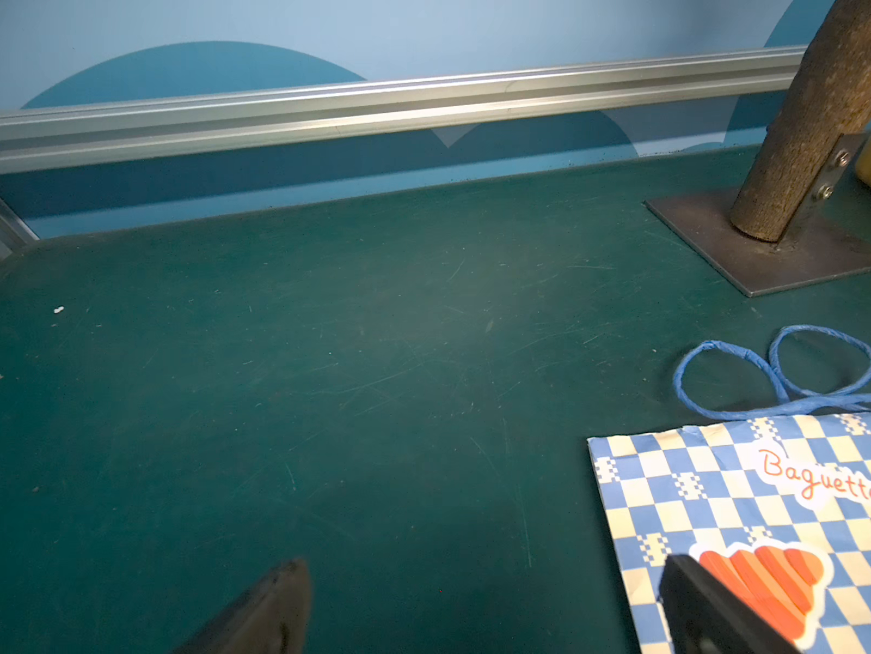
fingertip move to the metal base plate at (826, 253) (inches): right: 10.1, up: 0.7, forward: 8.4
